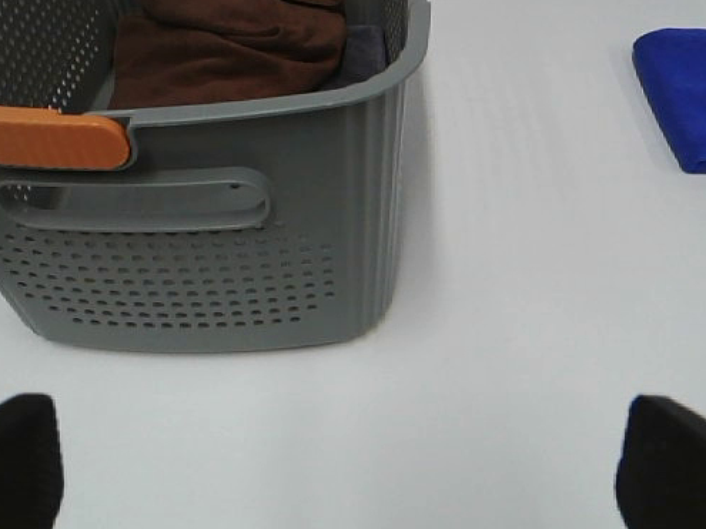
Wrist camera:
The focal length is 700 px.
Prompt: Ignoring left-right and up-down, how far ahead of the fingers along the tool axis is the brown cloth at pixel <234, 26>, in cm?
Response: 44 cm

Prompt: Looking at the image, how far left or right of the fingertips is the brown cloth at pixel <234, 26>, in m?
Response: left 0.07 m

